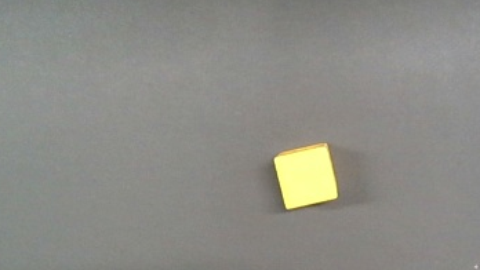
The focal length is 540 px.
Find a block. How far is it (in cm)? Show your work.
Position in the image: (305, 171)
Edge pixels: (300, 147), (312, 204)
Apparent span = sqrt((312 - 300)^2 + (204 - 147)^2) = 58 px
Actual span: about 5.3 cm
Distance from the camera = focal length * actual span / apparent span = 540 * 5.3 / 58 = 49.3 cm
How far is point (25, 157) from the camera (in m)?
0.544
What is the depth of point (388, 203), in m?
0.546
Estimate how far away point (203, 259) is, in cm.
55.7
